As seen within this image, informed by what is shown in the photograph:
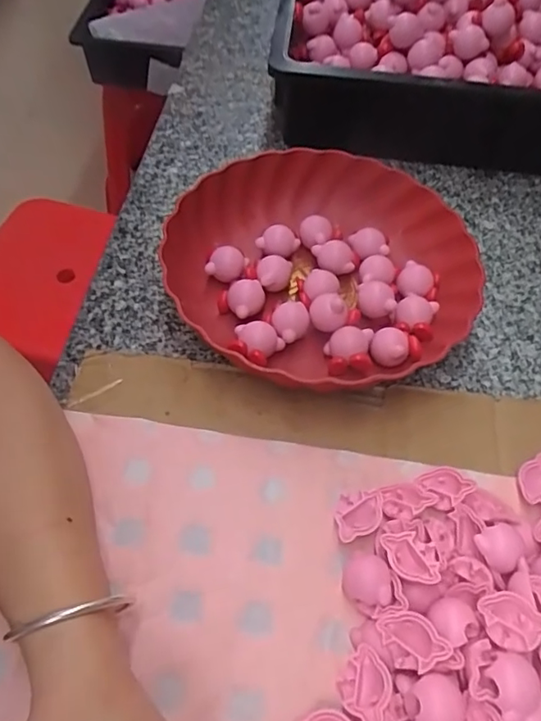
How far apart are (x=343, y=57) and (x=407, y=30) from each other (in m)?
0.07

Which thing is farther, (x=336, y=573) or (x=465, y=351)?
(x=465, y=351)

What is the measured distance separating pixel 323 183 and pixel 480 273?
172 mm

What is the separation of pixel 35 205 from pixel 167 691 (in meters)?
0.74

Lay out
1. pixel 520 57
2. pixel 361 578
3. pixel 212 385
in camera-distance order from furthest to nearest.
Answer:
pixel 520 57 → pixel 212 385 → pixel 361 578

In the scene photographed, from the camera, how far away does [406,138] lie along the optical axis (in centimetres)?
53.8

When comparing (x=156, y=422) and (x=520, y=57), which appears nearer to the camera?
(x=156, y=422)

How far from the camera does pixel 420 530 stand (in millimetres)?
329

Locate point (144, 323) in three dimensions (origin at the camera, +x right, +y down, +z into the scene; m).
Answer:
(-0.099, -0.029, 0.429)

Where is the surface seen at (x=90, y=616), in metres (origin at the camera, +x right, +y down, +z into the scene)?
(-0.084, 0.120, 0.255)

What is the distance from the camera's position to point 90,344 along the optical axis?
411 millimetres

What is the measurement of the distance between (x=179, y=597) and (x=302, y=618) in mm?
72

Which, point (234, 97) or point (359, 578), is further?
point (234, 97)

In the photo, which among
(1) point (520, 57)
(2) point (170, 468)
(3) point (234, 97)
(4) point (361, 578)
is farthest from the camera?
(3) point (234, 97)

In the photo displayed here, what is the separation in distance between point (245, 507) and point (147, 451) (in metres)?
0.08

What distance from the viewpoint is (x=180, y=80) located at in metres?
0.61

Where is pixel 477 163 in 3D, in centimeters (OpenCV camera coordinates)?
(21.1, -20.1, 55.6)

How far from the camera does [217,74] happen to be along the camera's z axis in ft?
1.96

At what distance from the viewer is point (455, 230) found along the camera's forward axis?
17.84 inches

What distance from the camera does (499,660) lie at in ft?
0.91

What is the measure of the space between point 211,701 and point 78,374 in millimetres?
228

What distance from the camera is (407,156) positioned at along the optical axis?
0.56 meters

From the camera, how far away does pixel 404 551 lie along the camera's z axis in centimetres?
32.2
